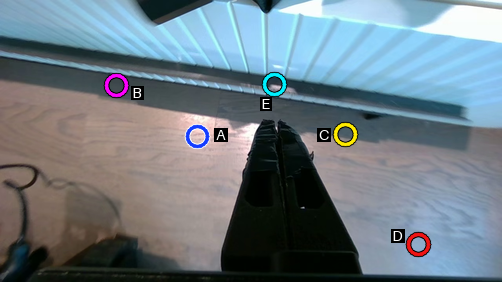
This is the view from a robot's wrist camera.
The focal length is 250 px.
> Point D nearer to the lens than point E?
No.
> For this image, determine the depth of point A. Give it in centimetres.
Estimated at 58.4 cm.
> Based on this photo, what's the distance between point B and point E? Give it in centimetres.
Around 45.8 cm.
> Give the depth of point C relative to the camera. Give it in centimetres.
Roughly 56.3 cm.
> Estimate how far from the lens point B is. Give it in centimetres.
Roughly 59.4 cm.
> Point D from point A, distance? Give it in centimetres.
They're about 55.1 cm apart.
